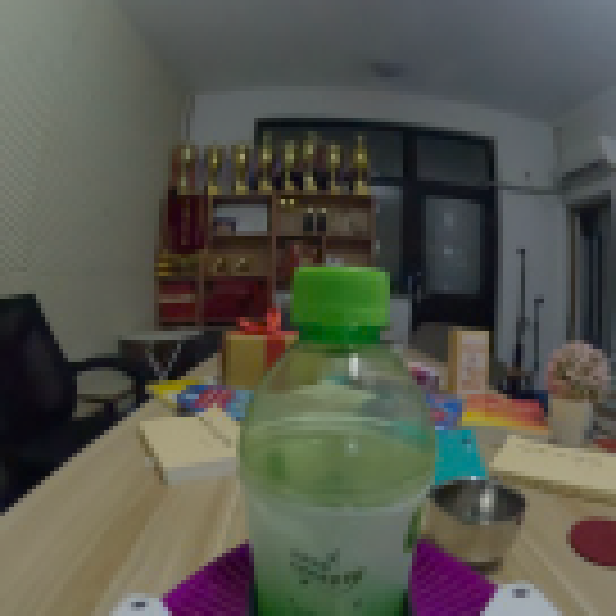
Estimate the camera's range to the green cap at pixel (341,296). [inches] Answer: 3.9 in
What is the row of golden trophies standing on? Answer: on top of the wooden shelf unit
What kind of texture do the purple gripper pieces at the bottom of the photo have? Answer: ridged
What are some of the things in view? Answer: bottle, metal bowl, notebooks, flowers, trophies, chair
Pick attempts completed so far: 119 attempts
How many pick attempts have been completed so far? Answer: So far, 119 pick attempts have been completed.
